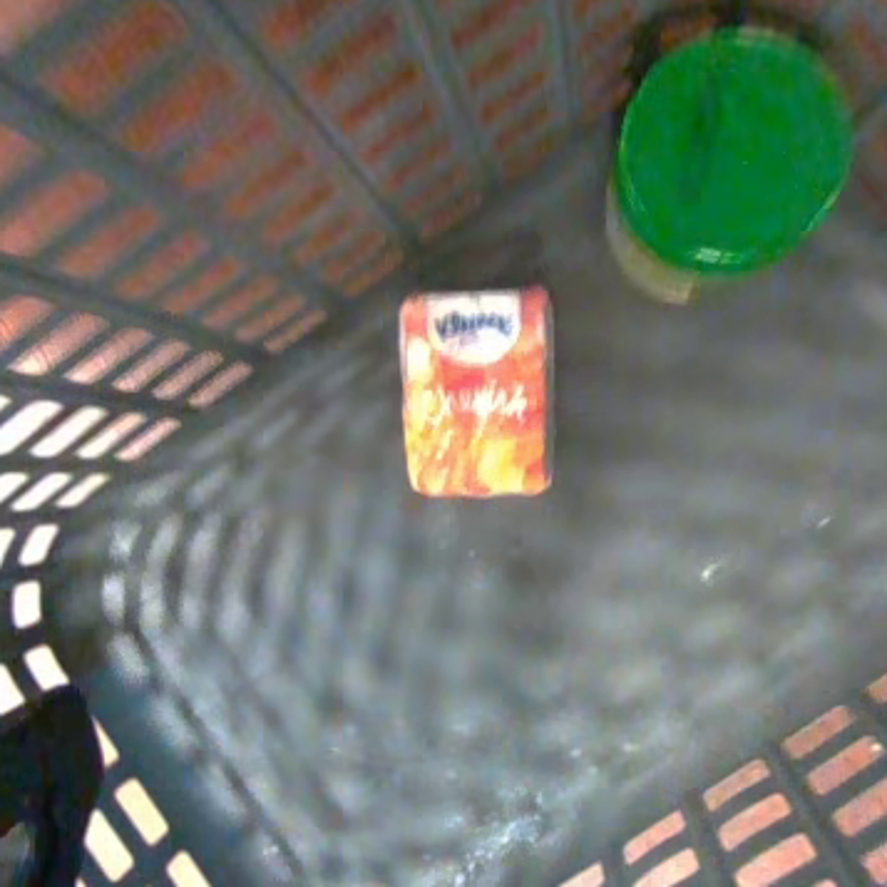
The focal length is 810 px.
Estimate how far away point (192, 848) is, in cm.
32.2
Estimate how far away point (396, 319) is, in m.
0.32
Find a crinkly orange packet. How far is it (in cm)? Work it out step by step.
Pixel: (478, 336)
Edge pixels: (475, 294), (475, 495)
Span in the image = 495 − 294 = 201 px
Physical span ≈ 7.4 cm
Depth = focal length × physical span ÷ span in the image = 810 × 7.4 ÷ 201 = 29.8 cm
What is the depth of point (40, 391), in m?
0.23
